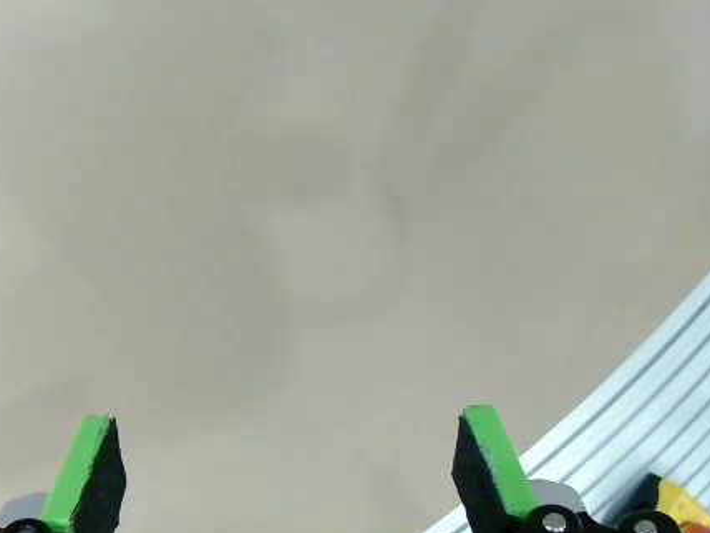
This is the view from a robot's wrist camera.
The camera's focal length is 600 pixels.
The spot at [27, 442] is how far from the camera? 30.0cm
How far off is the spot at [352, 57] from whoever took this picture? 29.4cm
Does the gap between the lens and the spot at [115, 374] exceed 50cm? nope
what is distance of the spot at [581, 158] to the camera 31.6cm
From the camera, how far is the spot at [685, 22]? 31.4cm
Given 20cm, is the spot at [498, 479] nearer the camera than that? yep
